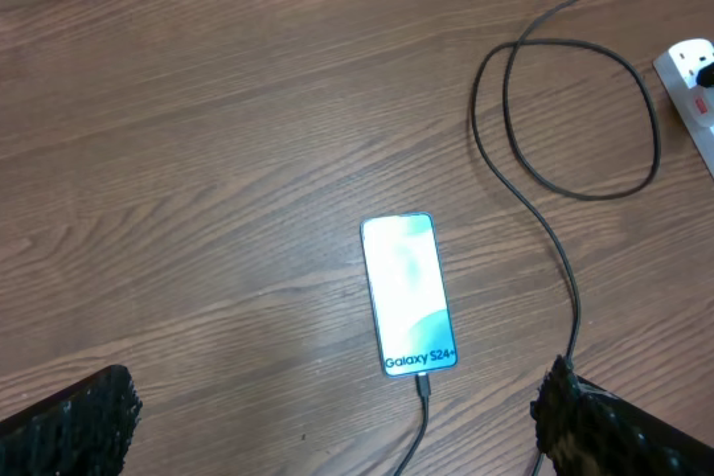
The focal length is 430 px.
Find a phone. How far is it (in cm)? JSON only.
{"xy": [415, 336], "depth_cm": 42.7}
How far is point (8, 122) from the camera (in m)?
0.44
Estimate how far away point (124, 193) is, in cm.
43.6
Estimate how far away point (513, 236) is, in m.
0.46
